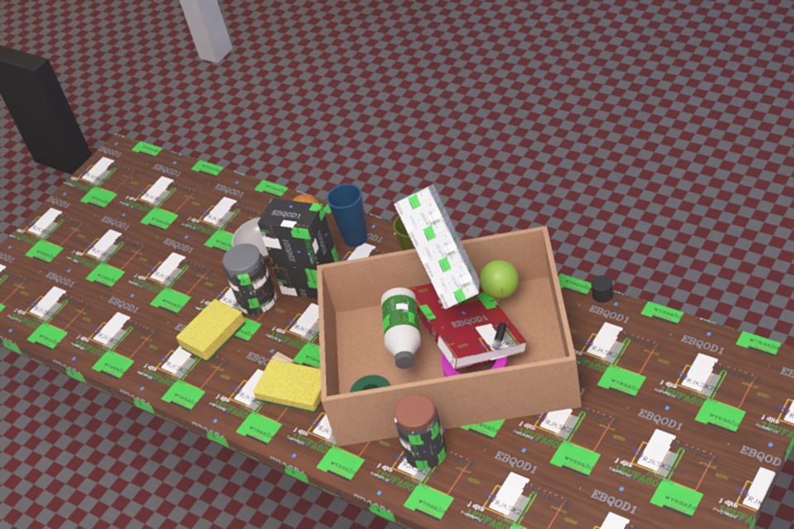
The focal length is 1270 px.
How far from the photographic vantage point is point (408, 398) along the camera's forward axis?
6.421 feet

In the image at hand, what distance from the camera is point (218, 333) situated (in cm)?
224.0

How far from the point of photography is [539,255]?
2.199 metres

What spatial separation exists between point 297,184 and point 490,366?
1.660 meters

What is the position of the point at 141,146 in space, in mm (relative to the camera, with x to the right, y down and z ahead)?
(-546, -251, 2707)

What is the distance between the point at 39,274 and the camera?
2481mm

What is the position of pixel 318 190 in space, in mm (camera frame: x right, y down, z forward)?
(-226, -212, 3636)

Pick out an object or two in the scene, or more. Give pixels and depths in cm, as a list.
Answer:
- box [297,244]: 220.3 cm
- bottle [400,326]: 203.8 cm

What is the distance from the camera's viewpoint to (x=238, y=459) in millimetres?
3014

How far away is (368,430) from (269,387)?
208 millimetres

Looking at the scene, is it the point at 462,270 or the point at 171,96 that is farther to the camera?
the point at 171,96

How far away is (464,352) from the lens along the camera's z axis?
6.655 feet

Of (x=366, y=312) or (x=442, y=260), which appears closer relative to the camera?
(x=442, y=260)

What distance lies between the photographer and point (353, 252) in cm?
237.1

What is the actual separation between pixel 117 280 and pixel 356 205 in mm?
497

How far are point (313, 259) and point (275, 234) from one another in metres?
0.079

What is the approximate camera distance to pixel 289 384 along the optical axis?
2140 millimetres

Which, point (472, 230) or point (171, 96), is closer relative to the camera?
point (472, 230)
